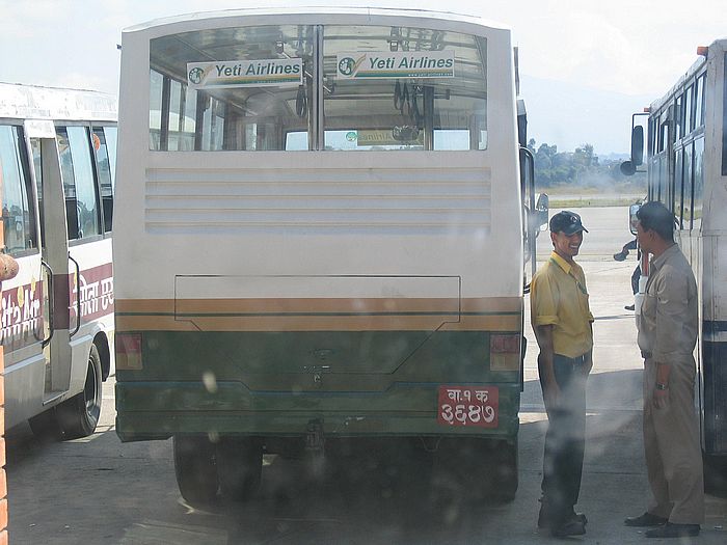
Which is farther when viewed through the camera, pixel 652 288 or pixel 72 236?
pixel 72 236

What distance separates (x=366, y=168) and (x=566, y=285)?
1.39 metres

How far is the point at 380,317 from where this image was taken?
23.5 ft

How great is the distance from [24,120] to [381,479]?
401 centimetres

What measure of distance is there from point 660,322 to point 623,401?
542 cm

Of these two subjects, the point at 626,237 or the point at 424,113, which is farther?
the point at 626,237

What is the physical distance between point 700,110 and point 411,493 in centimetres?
334

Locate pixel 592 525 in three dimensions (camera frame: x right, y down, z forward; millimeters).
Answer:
(1447, 1601, 7727)

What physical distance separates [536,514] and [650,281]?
69.3 inches

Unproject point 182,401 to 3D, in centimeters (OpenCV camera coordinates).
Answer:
(-107, 76, 722)

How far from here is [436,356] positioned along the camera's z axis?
7.16m

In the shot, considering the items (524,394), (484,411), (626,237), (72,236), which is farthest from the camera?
(626,237)

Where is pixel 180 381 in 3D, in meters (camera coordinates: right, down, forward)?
(-1.08, 0.64, 7.22)

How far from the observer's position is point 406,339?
7156 mm

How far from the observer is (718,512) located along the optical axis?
8047 mm

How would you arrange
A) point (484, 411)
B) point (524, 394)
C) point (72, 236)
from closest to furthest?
point (484, 411), point (72, 236), point (524, 394)

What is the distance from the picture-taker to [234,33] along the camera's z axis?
7.32 m

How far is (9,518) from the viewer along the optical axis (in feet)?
26.9

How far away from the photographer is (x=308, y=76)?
734cm

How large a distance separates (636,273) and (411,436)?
34.3 ft

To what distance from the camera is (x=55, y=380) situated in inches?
403

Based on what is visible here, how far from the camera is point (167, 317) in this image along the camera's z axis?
7195 millimetres

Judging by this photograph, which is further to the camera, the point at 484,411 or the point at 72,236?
the point at 72,236
